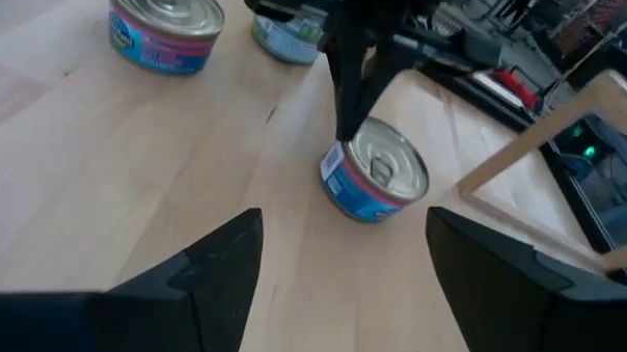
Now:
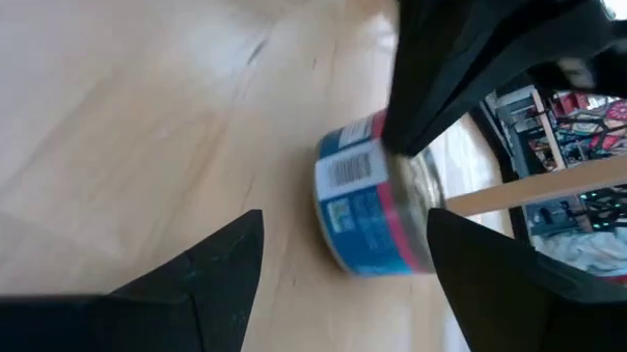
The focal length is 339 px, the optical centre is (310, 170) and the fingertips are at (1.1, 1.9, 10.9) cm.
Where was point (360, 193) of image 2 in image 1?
[337, 170]
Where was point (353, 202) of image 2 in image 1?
[337, 176]
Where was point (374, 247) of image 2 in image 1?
[355, 196]
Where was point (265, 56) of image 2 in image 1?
[276, 117]
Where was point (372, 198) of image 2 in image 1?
[342, 171]
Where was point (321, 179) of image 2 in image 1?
[323, 170]
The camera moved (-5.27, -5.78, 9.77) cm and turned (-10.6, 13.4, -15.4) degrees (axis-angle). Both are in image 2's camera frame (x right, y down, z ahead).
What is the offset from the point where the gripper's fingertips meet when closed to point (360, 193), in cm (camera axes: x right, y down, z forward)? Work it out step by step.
Same point in image 1: (337, 170)
Lens distortion: small
Corrected for the turn = (337, 170) rotated by (10.6, -13.4, 15.4) degrees = (265, 103)
Parallax in x = 265 - 360 = -95 px
Pixels from centre = 265 - 310 = -45 px
Depth = (focal length * move right - pixels from centre * move ahead) / parallax = (339 * (-5.27) - (-45) * 9.77) / (-95) = (-1786.53 - (-439.65)) / (-95) = -1346.88 / (-95) = 14.2 cm
Right of the camera = (x - centre x) * depth / focal length = (360 - 310) * 14.2 / 339 = 2.1 cm
Down from the camera = (y - centre y) * depth / focal length = (193 - 170) * 14.2 / 339 = 1.0 cm
Offset = (right, down, depth) - fingertips = (2.1, 1.0, 14.2) - (1.1, 1.9, 10.9) = (1.0, -0.9, 3.3) cm
Would closing now pinch that exact spot? no
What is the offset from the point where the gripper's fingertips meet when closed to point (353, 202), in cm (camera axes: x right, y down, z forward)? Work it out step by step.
Same point in image 1: (337, 176)
Lens distortion: small
Corrected for the turn = (337, 176) rotated by (10.6, -13.4, 15.4) degrees = (264, 109)
Parallax in y = 109 - 202 = -93 px
Pixels from centre = 109 - 170 = -61 px
Depth = (focal length * move down - pixels from centre * move ahead) / parallax = (339 * (-5.78) - (-61) * 9.77) / (-93) = (-1959.42 - (-595.97)) / (-93) = -1363.45 / (-93) = 14.7 cm
Right of the camera = (x - centre x) * depth / focal length = (353 - 310) * 14.7 / 339 = 1.9 cm
Down from the camera = (y - centre y) * depth / focal length = (202 - 170) * 14.7 / 339 = 1.4 cm
Offset = (right, down, depth) - fingertips = (1.9, 1.4, 14.7) - (1.1, 1.9, 10.9) = (0.8, -0.5, 3.8) cm
Would closing now pinch that exact spot? no
